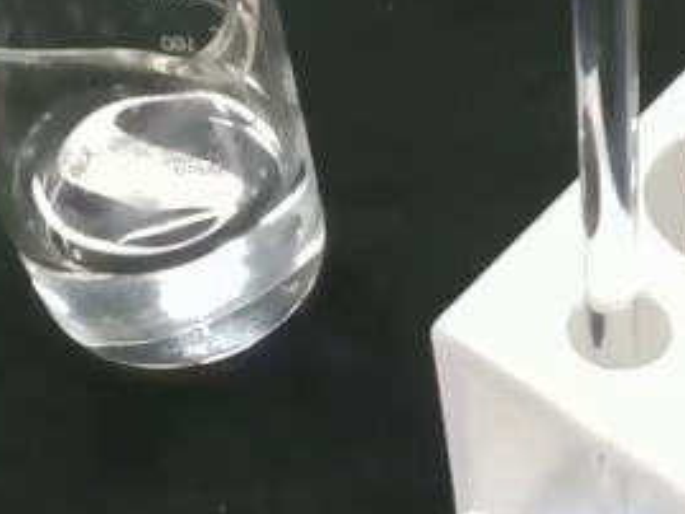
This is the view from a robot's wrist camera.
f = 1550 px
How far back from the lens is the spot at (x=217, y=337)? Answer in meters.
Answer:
The camera is 0.34 meters from the spot at (x=217, y=337).
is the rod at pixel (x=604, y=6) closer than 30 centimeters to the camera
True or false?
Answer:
true
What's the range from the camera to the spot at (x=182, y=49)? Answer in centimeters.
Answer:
Roughly 35 centimeters.
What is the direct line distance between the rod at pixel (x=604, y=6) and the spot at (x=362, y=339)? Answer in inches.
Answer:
Looks like 6 inches.
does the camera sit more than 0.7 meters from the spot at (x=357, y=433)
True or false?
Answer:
false
